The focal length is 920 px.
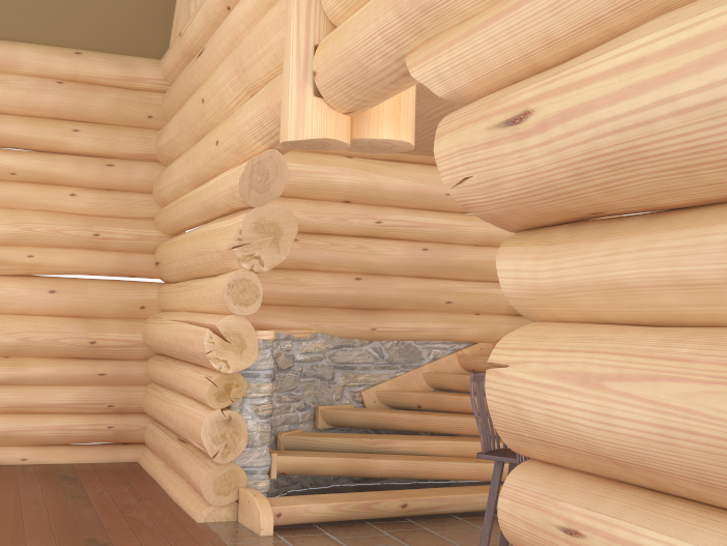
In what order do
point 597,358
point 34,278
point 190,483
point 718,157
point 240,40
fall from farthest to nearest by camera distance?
1. point 34,278
2. point 190,483
3. point 240,40
4. point 597,358
5. point 718,157

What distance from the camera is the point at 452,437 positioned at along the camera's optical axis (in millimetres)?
8420

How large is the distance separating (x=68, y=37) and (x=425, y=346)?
4.94m

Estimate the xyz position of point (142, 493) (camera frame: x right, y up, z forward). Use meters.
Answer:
(-1.98, -1.97, 8.10)

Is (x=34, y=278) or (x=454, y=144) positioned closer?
(x=454, y=144)

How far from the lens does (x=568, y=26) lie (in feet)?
9.50

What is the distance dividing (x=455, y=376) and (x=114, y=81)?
4.79m

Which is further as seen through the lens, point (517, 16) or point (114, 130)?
point (114, 130)

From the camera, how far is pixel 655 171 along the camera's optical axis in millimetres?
2420

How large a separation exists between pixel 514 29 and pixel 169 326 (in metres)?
5.85

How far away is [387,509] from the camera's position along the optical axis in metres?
7.25

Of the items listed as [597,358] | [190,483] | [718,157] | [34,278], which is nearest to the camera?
[718,157]

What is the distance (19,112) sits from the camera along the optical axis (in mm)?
9549

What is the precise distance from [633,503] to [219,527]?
498 centimetres

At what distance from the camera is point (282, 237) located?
6960 millimetres

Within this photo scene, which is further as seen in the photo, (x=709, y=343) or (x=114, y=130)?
(x=114, y=130)

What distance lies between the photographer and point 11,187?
31.1 feet

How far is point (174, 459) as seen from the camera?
822cm

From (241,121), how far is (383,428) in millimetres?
3494

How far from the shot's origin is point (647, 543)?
232 cm

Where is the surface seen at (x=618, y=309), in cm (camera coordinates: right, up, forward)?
(74, -11, 267)

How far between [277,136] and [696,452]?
13.9ft

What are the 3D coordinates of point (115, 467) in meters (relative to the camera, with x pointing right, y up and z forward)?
(-2.58, -2.02, 9.41)
